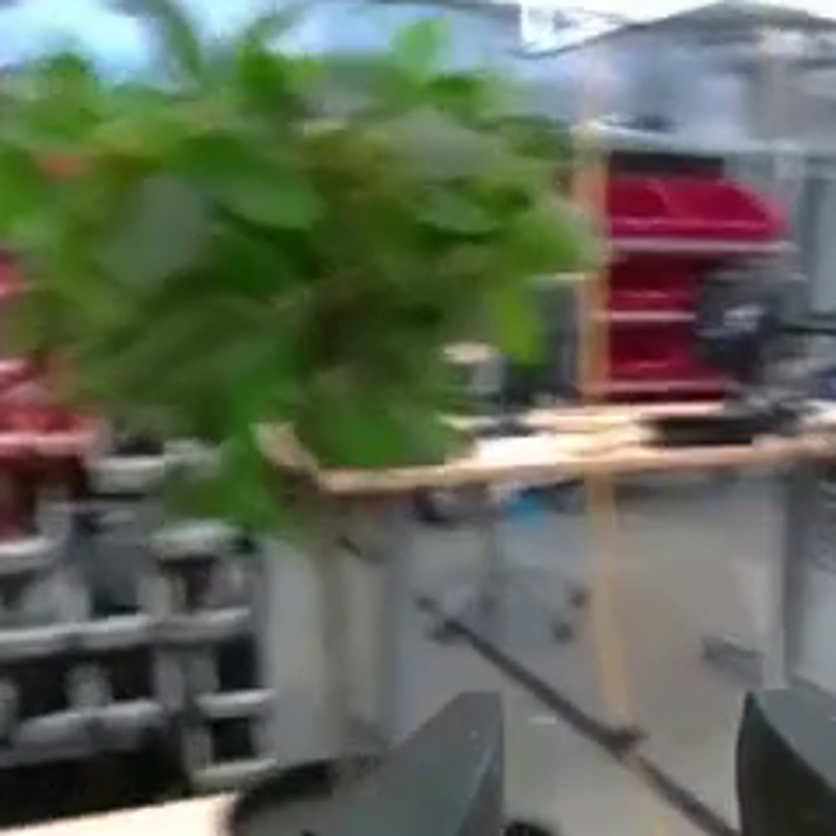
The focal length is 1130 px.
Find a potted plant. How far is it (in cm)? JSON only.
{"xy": [299, 257], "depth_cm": 36.7}
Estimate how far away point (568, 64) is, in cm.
493.5
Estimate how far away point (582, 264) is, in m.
0.428
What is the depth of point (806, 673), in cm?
327.9
